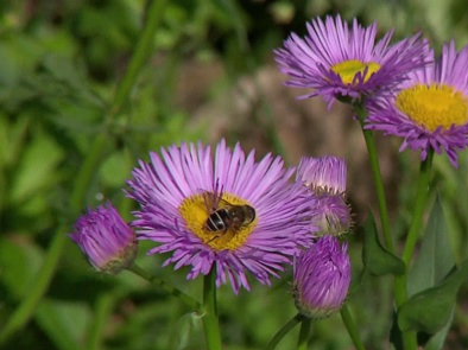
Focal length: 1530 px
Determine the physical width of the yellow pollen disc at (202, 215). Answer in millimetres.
About 17 mm, judging by the image.
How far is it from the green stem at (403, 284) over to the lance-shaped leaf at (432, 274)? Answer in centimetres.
Approximately 2.2 cm.
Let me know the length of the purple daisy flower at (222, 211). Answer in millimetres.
I'd put the purple daisy flower at (222, 211) at 43 mm.
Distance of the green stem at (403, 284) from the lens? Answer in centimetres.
The green stem at (403, 284) sits about 34.7 cm away.
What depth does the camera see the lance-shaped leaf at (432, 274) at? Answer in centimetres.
Estimated at 36.8 cm.
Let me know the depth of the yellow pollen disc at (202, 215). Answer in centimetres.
Close to 34.9 cm.
